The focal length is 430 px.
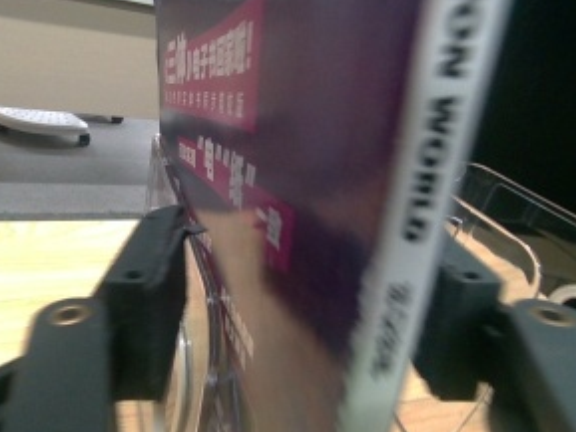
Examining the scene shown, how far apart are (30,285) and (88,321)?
270 mm

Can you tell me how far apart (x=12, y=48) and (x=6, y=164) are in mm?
535

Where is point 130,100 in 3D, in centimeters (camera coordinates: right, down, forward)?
(-49.6, -36.5, 131.3)

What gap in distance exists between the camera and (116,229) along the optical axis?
1.218 ft

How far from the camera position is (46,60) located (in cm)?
114.9

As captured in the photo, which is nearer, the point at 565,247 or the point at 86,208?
the point at 565,247

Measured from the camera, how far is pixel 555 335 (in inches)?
2.68

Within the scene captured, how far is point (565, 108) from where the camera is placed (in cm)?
107.9

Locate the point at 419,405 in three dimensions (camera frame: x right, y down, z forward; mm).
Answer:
(88, 128, 304)

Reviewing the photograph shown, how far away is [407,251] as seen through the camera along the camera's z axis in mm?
49

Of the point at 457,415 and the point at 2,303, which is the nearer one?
the point at 2,303

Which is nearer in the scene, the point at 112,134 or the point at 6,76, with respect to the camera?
the point at 6,76

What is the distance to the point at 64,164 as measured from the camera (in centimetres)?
158.6

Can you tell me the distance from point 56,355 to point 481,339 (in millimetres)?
69

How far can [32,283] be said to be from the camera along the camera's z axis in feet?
0.946

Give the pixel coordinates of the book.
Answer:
(291, 156)

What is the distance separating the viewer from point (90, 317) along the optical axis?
66mm

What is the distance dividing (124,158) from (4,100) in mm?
626
